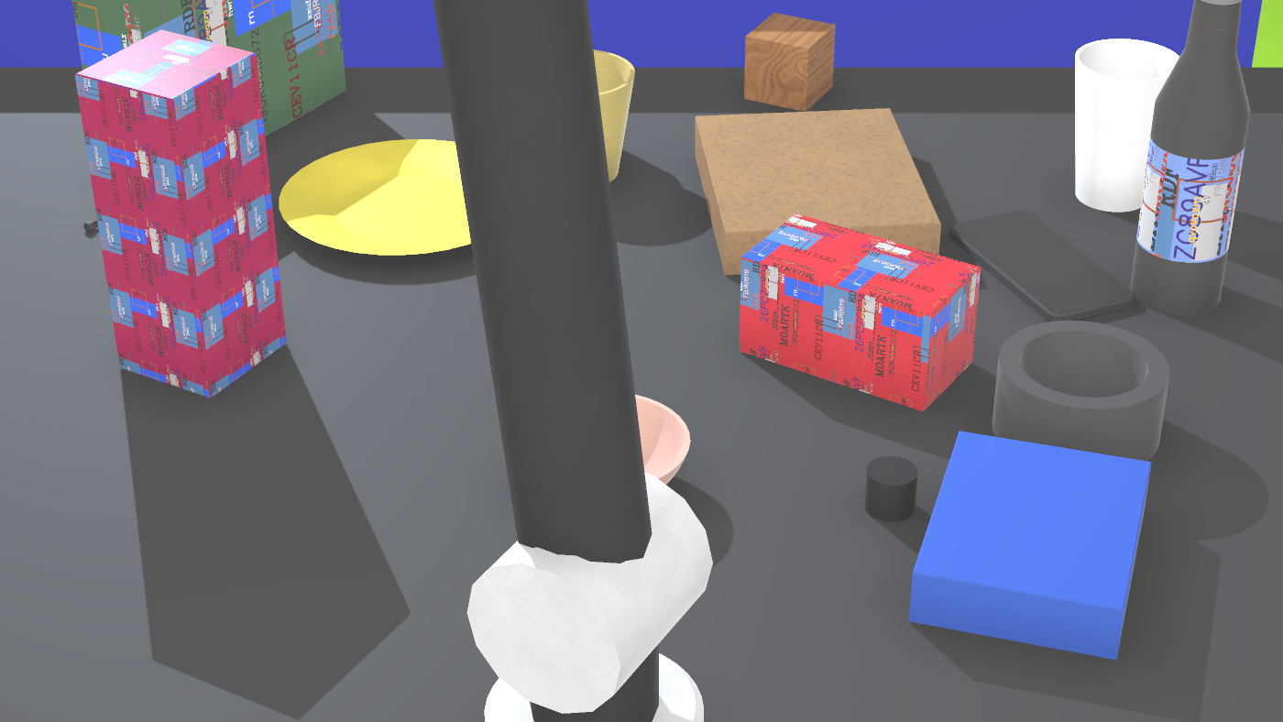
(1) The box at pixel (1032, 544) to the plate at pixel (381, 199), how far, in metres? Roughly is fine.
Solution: I get 0.6 m.
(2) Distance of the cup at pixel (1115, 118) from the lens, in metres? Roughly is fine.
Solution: About 1.5 m from the camera.
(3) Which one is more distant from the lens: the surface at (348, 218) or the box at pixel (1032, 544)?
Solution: I'd go with the surface at (348, 218).
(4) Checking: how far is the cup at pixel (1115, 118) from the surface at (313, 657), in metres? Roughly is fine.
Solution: 0.7 m
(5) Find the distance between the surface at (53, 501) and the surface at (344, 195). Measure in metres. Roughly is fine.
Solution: Around 0.4 m.
